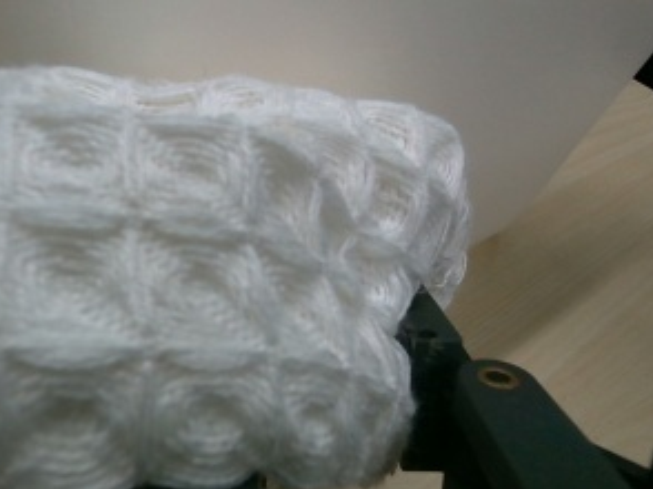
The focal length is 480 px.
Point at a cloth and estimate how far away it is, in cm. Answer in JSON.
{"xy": [132, 290], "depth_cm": 5.4}
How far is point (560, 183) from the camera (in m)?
0.34
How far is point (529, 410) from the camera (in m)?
0.07
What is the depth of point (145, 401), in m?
0.05
